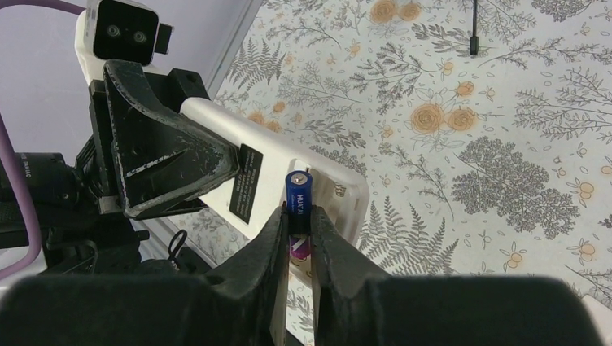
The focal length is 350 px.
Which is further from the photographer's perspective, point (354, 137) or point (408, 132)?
point (354, 137)

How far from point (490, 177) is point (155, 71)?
1.164ft

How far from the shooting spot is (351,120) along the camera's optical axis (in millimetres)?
496

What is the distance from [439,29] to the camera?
459mm

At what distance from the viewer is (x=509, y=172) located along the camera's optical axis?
386mm

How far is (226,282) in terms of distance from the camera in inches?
2.90

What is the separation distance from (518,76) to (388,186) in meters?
0.194

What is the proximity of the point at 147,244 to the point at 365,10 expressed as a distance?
1.834 feet

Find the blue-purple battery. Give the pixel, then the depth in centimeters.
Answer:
(299, 208), 13.5 centimeters

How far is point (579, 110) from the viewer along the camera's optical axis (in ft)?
1.198

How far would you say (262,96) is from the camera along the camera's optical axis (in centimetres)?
59.0

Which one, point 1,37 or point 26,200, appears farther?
point 1,37

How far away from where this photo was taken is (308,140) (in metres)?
0.525

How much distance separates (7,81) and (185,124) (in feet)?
1.598

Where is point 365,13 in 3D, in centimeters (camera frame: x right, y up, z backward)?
(8.9, 23.7, -52.1)

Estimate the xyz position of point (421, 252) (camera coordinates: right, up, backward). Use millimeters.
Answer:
(135, -94, -414)

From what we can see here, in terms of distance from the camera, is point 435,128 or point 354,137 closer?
point 435,128

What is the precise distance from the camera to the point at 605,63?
0.362m
